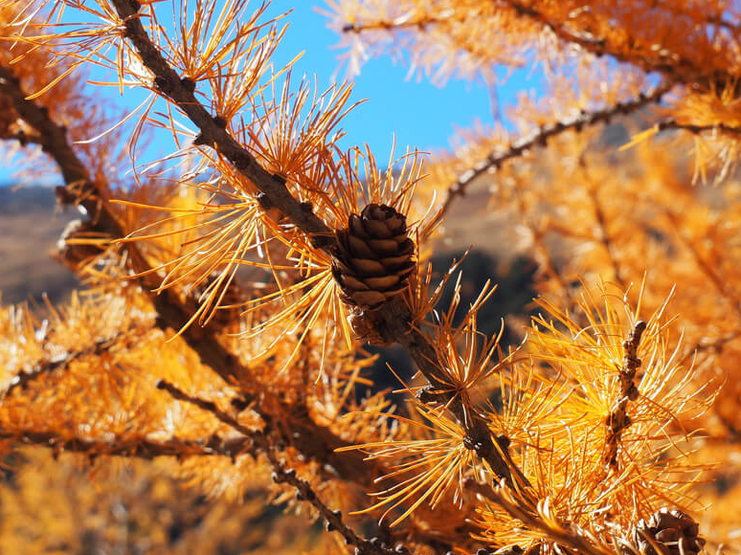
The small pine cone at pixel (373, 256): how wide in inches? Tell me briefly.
Somewhere near 1.0 inches.
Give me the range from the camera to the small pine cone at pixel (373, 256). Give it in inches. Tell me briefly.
Maybe 7.7 inches.
